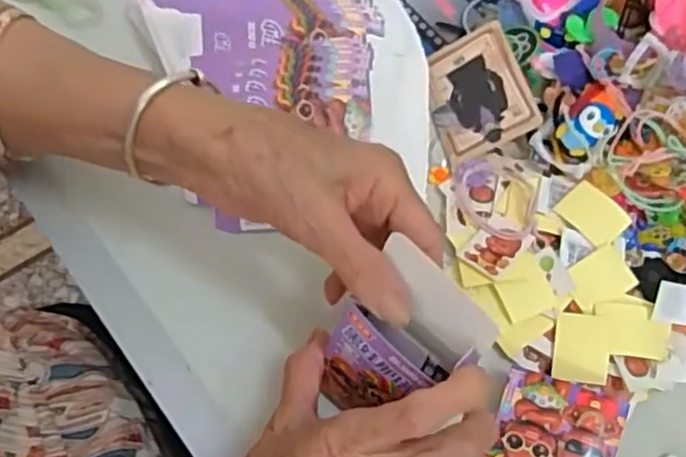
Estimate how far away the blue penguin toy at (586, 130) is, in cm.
41.5
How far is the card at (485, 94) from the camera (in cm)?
43.3
